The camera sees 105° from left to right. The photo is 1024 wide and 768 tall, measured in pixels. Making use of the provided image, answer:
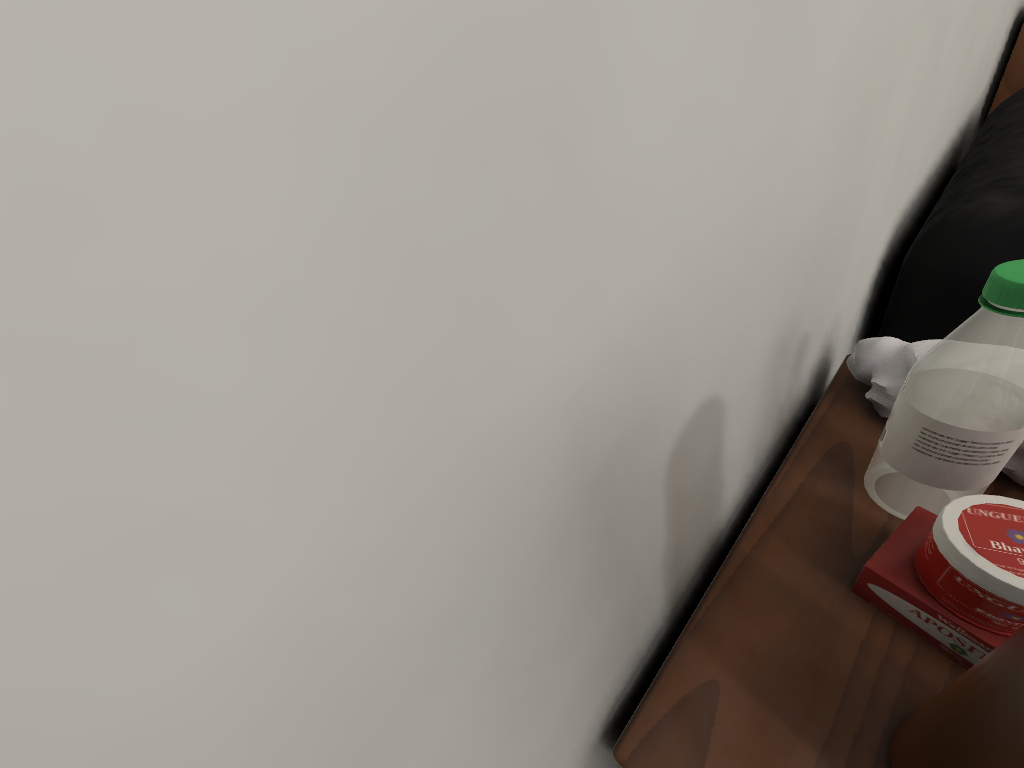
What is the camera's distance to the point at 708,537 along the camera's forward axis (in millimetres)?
351

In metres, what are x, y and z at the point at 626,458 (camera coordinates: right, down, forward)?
(0.055, 0.036, 0.188)

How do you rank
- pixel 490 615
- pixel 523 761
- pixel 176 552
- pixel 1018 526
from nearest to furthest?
pixel 176 552, pixel 490 615, pixel 523 761, pixel 1018 526

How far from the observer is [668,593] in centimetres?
31.4

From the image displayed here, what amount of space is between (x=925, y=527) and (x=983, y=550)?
0.075 meters

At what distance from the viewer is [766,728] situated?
0.874 feet

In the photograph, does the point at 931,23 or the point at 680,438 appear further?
the point at 931,23

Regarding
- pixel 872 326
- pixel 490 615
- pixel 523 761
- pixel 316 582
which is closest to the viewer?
pixel 316 582

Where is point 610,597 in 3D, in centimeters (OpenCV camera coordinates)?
(5.7, 12.4, 22.9)

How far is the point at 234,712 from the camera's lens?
89 millimetres

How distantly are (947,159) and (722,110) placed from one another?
3.449 ft

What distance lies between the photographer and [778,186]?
216 mm

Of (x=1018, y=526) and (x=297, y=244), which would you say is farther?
(x=1018, y=526)

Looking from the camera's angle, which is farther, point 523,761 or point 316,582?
point 523,761

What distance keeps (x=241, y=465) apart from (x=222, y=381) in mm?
17

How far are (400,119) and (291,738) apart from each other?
0.149 meters

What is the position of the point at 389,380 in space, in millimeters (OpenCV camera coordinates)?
(-28, -1, 90)

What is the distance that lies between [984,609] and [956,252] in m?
0.485

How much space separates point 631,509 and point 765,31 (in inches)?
8.61

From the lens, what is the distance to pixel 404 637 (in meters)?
0.119

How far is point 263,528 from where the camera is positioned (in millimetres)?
81

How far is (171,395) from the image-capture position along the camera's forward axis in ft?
0.211

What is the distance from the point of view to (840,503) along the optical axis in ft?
1.202
